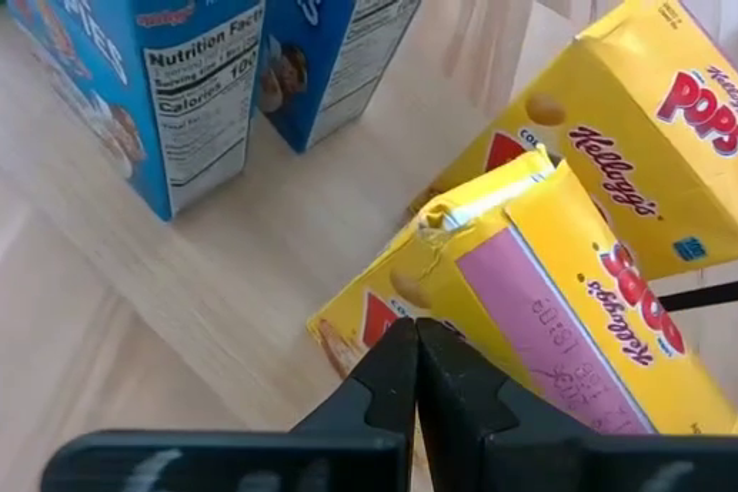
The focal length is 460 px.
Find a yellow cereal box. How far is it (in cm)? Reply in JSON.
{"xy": [641, 107], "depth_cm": 11.6}
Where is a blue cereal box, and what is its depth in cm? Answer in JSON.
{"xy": [147, 59], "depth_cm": 10.6}
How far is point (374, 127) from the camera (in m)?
0.236
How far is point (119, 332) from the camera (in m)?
0.214
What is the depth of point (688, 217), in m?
0.123
